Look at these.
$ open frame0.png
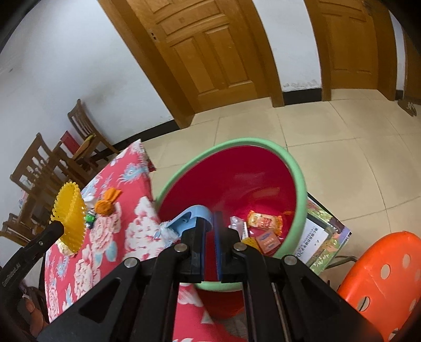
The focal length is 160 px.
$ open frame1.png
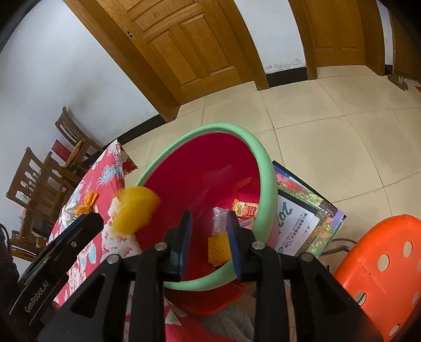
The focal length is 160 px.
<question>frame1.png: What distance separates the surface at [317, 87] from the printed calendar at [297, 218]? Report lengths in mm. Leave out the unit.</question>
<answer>1112</answer>
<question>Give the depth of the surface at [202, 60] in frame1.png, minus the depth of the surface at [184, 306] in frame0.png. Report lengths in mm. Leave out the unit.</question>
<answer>1003</answer>
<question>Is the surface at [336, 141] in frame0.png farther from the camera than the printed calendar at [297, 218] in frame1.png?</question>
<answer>Yes</answer>
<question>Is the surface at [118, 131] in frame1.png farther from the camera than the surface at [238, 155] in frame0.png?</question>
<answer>Yes</answer>
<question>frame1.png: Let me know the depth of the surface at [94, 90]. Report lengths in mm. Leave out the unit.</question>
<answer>1096</answer>
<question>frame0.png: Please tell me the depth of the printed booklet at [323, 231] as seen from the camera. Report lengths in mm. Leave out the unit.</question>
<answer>316</answer>
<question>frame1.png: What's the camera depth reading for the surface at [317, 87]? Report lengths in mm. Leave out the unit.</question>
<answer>874</answer>
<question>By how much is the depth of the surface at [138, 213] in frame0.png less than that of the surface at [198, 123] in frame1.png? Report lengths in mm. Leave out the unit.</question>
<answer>1003</answer>
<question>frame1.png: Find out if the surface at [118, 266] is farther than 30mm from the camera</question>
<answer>Yes</answer>
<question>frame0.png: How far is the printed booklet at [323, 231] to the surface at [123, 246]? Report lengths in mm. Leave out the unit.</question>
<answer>440</answer>
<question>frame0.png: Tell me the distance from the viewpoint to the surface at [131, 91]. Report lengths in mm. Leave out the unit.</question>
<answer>1236</answer>
